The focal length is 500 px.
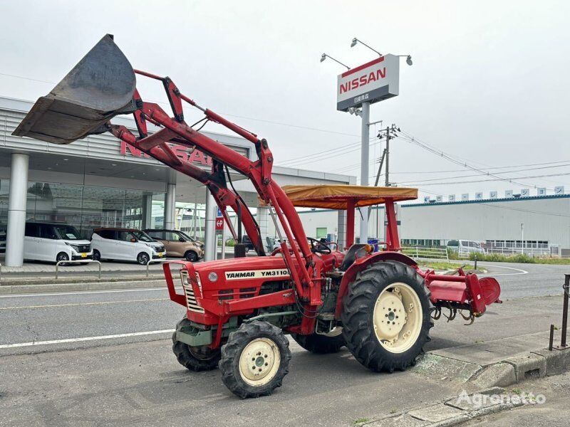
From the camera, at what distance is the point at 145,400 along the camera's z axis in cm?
491

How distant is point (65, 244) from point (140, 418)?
59.9 feet

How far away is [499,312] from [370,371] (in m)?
6.11

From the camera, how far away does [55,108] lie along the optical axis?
432 cm

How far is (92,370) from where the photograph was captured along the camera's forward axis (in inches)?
236

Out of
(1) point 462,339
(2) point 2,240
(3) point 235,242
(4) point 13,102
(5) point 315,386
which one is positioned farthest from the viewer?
(2) point 2,240

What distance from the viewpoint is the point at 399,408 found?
4.71 meters

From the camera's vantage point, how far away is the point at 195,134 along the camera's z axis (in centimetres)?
499

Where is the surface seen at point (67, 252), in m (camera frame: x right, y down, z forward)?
(-9.09, 1.62, 20.80)

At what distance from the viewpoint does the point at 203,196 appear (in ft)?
118

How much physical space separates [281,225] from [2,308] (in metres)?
7.88

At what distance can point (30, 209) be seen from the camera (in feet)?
81.6

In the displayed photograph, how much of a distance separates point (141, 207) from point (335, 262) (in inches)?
938

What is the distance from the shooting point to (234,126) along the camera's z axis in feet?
17.1

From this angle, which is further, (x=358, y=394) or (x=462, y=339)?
(x=462, y=339)

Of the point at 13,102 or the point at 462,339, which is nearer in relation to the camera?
the point at 462,339

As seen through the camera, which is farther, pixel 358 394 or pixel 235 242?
pixel 235 242

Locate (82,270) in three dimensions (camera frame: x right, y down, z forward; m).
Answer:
(-7.72, 2.18, 18.95)

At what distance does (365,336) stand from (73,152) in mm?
16825

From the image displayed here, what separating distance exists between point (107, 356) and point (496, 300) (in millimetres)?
5450

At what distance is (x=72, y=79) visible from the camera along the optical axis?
14.0 ft

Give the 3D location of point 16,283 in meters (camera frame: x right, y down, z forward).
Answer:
(-7.84, 2.04, 14.50)

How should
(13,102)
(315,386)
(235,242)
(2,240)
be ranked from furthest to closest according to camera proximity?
1. (2,240)
2. (13,102)
3. (235,242)
4. (315,386)
